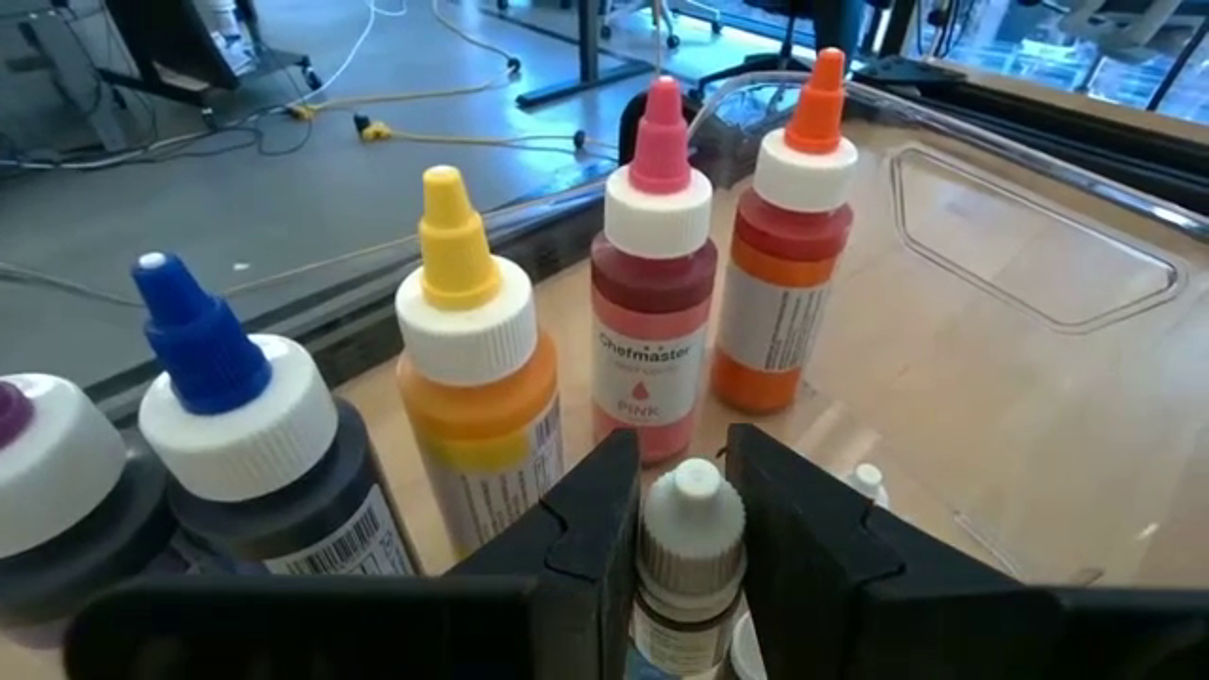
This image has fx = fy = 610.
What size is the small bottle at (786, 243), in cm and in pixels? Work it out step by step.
Actual span: about 12.4 cm
Edge pixels: (745, 409), (835, 50)
Apparent span = sqrt((835 - 745)^2 + (409 - 50)^2) = 370 px
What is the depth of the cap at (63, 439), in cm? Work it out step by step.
Actual span: about 2.4 cm
Edge pixels: (63, 380), (63, 531)
Apparent span = 531 - 380 = 151 px
Depth = focal length * actual span / apparent span = 610 * 2.4 / 151 = 9.7 cm
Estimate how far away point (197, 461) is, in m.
0.094
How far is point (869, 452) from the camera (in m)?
0.222
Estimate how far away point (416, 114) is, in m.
2.361
